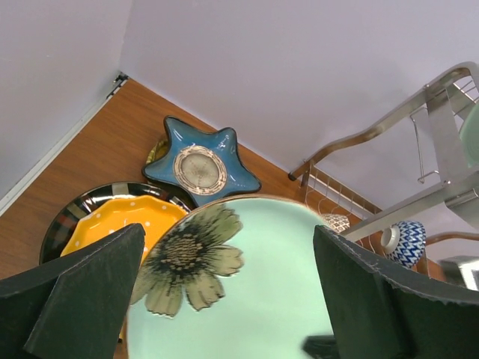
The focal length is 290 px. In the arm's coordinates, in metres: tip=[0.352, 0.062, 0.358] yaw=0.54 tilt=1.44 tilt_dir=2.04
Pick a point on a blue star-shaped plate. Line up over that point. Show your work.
Blue star-shaped plate: pixel (215, 149)
Spot straight below the gripper: (171, 278)
Error right in the image ~ 0.105 m
Error up in the image ~ 0.314 m
Image right, in the arm's axes = (cos(yaw), sin(yaw)) = (cos(0.54), sin(0.54)) = (0.858, 0.514)
Image up, in the arm's axes = (-sin(yaw), cos(yaw)) = (-0.514, 0.858)
Move = error right * image right + error up * image up = 0.105 * (0.858, 0.514) + 0.314 * (-0.514, 0.858) = (-0.071, 0.323) m
Goal = tip + move = (0.352, 0.062) + (-0.071, 0.323) = (0.281, 0.385) m
Length of the move = sqrt((-0.071)**2 + 0.323**2) = 0.331 m
Already lined up (within 0.02 m)? 0.331 >= 0.02, so no
